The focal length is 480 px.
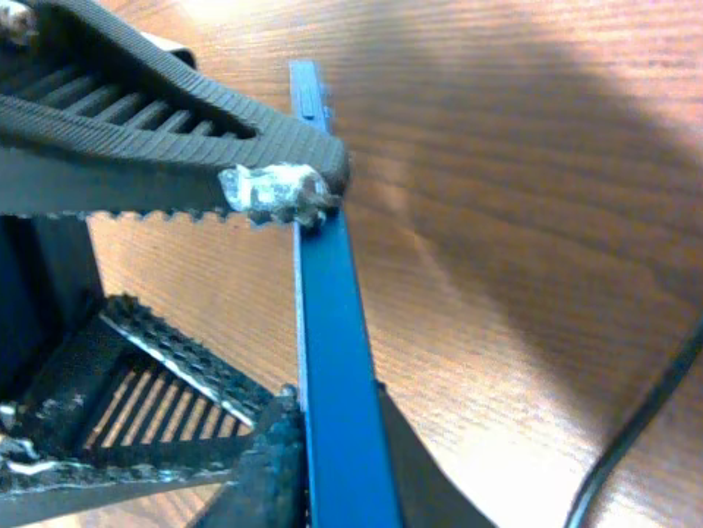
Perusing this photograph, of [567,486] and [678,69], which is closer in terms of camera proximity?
[567,486]

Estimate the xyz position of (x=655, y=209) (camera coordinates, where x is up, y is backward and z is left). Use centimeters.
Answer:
(1.9, -17.2, -10.5)

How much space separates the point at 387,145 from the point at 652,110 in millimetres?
114

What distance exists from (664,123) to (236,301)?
0.712 ft

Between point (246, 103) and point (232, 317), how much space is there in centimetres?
20.9

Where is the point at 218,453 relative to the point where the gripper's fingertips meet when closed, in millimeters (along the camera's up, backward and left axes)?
(-12, -19, 25)

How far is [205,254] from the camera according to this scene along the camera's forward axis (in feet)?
1.006

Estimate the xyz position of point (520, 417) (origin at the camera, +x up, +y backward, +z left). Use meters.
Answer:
(-0.055, -0.175, -0.060)

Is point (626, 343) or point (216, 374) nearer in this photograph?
point (216, 374)

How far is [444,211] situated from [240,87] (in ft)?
0.682

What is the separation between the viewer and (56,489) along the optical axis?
102 mm

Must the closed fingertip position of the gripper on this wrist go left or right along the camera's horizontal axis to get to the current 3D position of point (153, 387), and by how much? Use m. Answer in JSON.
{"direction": "left", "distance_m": 0.050}

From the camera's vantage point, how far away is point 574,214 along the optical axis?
187 millimetres

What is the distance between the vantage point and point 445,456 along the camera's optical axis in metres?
0.184

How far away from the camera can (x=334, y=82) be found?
0.288 m

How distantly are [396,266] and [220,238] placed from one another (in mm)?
133

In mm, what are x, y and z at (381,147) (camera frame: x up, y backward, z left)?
(61, -251, -15)

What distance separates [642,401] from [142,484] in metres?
0.149

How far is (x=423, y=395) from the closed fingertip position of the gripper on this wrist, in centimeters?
11.0

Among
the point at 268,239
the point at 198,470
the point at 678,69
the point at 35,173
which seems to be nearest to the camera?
the point at 35,173

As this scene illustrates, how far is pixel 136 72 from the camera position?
0.258 feet

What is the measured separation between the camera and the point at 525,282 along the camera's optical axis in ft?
0.619

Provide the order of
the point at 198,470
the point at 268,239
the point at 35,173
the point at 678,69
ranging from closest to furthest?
the point at 35,173 → the point at 198,470 → the point at 678,69 → the point at 268,239

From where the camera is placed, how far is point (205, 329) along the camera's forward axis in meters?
0.283

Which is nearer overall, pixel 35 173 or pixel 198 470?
pixel 35 173

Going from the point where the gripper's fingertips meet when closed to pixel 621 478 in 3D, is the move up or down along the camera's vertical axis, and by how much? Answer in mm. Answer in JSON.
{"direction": "down", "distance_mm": 32}

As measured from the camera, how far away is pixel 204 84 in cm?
7.9
